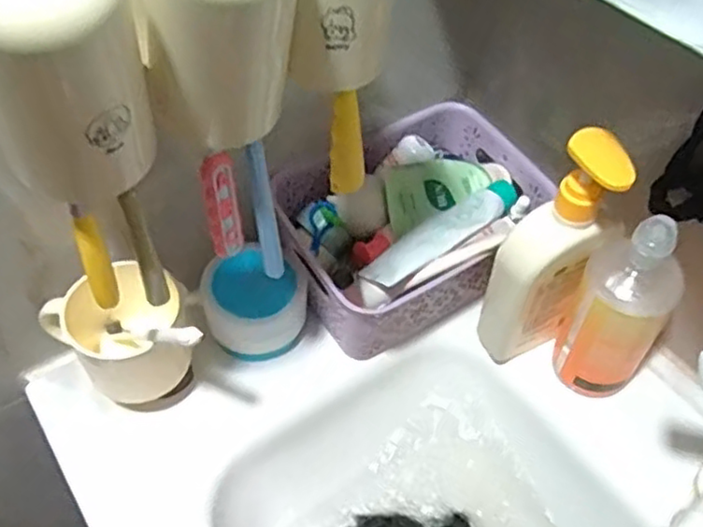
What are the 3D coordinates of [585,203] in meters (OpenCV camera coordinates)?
(0.166, -0.043, 0.478)

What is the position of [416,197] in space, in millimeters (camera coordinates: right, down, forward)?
(59, -59, 608)

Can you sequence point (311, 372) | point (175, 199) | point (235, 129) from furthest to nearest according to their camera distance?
point (311, 372) > point (175, 199) > point (235, 129)

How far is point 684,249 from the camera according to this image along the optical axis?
0.576 m

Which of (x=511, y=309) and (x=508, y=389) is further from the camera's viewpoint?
(x=508, y=389)

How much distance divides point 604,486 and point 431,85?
39.3cm

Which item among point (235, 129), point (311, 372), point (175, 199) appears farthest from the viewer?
point (311, 372)

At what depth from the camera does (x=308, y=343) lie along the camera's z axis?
2.017 feet

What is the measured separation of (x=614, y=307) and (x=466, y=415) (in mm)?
195

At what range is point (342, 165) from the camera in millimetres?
440

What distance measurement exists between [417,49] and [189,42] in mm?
357

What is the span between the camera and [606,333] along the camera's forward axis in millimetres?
522

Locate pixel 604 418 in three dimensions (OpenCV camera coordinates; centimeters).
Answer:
(22.5, 13.8, 60.0)

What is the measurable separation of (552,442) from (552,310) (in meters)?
0.133

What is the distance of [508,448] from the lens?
63.0 centimetres

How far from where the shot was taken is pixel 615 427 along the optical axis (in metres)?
0.595

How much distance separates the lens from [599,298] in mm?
512

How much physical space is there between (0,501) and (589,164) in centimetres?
59.9

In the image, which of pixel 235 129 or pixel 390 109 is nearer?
pixel 235 129

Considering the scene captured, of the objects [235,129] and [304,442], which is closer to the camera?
[235,129]

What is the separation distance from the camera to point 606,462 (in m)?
0.592

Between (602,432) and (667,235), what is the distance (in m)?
0.220

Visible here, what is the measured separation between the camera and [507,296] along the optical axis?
1.804 ft
